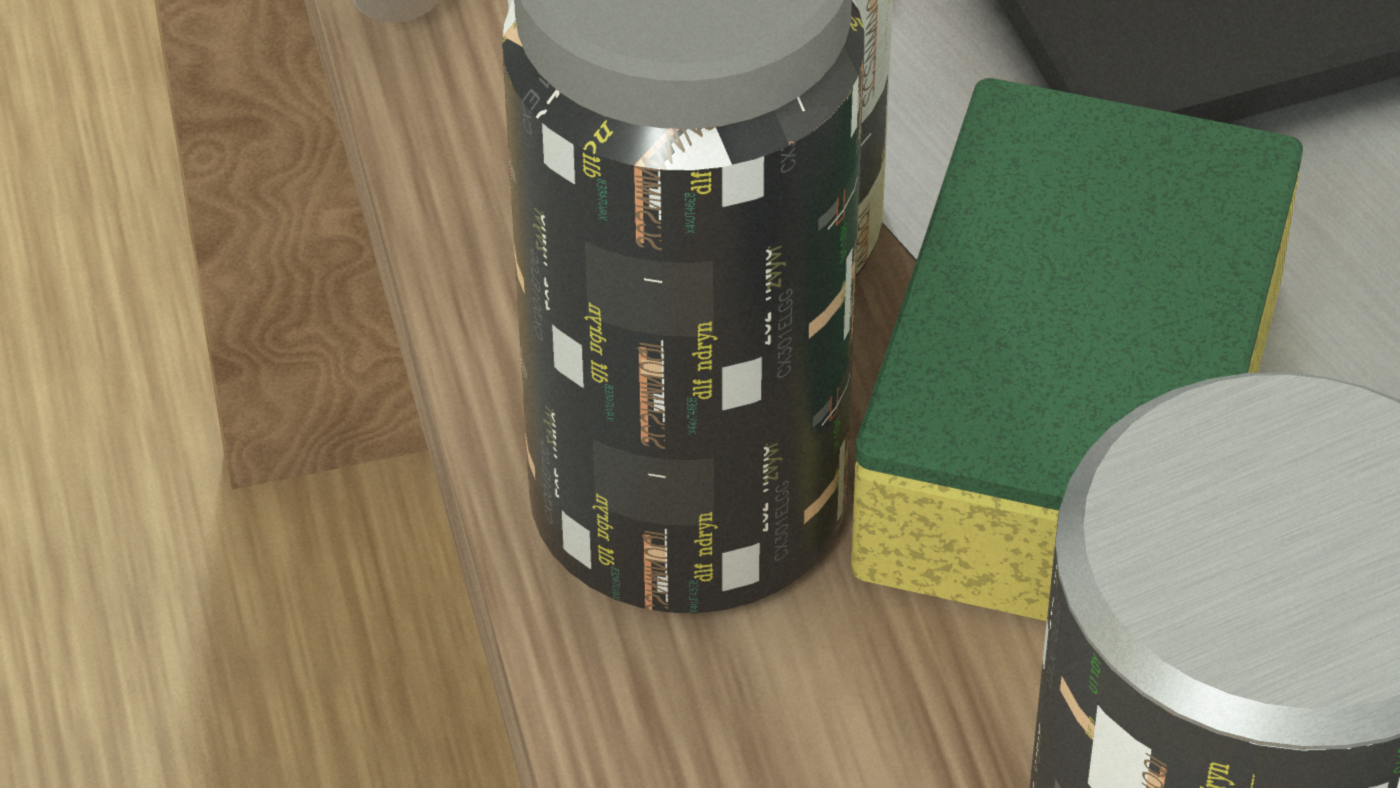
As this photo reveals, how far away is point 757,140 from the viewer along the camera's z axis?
24.93 inches

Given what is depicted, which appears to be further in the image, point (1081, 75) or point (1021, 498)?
point (1081, 75)

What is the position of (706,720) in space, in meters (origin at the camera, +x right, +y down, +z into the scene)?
(0.001, 0.060, 0.714)

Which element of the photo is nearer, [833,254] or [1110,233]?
[833,254]

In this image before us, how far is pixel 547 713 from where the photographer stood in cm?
71.5

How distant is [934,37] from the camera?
829mm

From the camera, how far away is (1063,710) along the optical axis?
0.615m

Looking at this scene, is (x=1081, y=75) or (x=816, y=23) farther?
(x=1081, y=75)

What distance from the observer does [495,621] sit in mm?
731

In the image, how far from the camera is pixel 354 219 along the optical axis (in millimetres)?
1498

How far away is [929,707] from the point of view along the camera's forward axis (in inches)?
28.17

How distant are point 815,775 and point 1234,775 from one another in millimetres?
132

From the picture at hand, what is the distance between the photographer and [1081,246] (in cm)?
73.5

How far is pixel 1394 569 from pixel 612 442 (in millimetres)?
155

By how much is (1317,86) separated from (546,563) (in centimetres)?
19.9

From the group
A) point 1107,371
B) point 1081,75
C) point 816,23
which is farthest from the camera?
point 1081,75

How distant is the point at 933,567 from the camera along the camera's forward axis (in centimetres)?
72.2

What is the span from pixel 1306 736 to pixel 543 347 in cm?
16.9

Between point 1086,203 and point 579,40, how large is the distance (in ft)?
0.501

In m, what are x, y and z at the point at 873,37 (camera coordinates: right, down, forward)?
(0.033, -0.067, 0.732)

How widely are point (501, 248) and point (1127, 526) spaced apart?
222mm

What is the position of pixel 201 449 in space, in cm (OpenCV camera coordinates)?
(-20.7, 2.3, 161.3)

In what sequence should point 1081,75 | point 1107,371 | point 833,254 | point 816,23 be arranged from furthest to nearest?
point 1081,75 > point 1107,371 > point 833,254 > point 816,23
